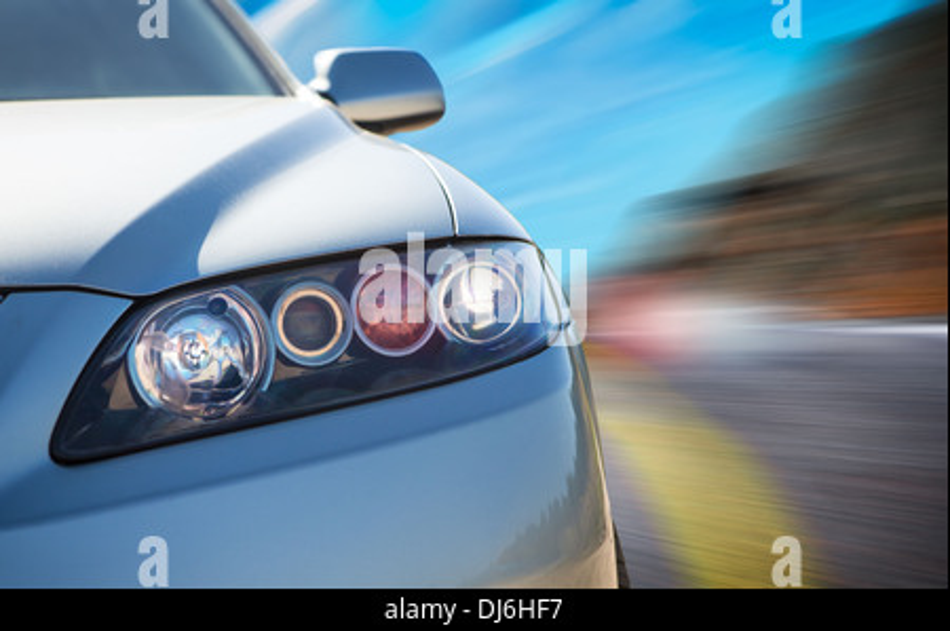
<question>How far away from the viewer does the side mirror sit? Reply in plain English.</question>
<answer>Roughly 2.37 meters from the viewpoint.</answer>
